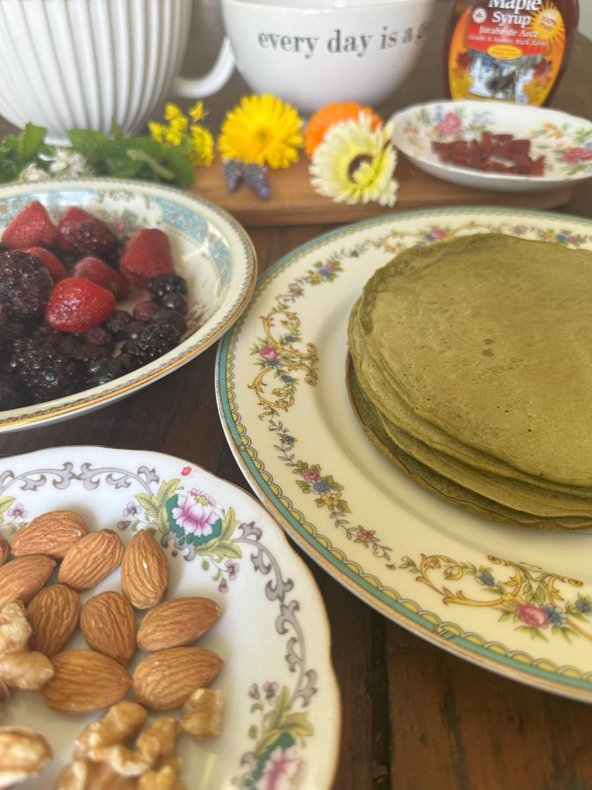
The yellow daisy flower at (356, 163) — how wide is it in reality? A rough figure will do.
5 cm.
To pick up the strawberry at (78, 305), how wide is it across?
(A) 2 cm (B) 4 cm (C) 1 cm
A
What is the direct line distance between the wooden cutting board at (329, 212) and the strawberry at (78, 305)?
(A) 15 cm (B) 26 cm
A
If I'm looking through this camera, how far away is the orange flower at (331, 119)?
(A) 37 cm (B) 81 cm (C) 17 cm
A
Please check if the almond at (85, 682)'s width goes beyond 3 cm.
(A) No (B) Yes
A
distance from camera to the wooden cutting board?
(A) 55 cm (B) 36 cm (C) 123 cm (D) 82 cm
B
